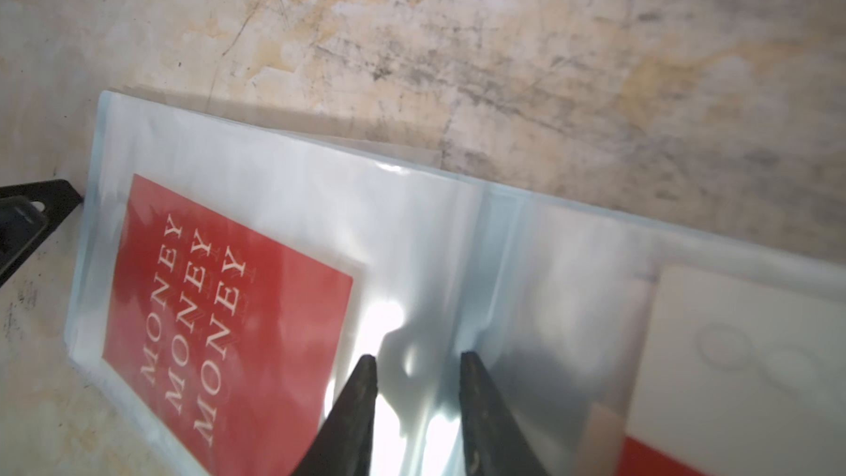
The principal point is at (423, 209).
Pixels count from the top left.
<question>Find x, y, z, in centimetres, such that the photo album is at the fingertip point plus (x, y, z) along the camera axes x right, y forward, z up.</question>
<answer>(-0.1, -0.1, 4.2)</answer>
<question>Measured from the gripper fingertips, where does the red MONEY card sit? Use centimetres and the camera axes x right, y forward, z up, and give x, y, z.</question>
<answer>(-7.8, 3.0, 0.9)</answer>
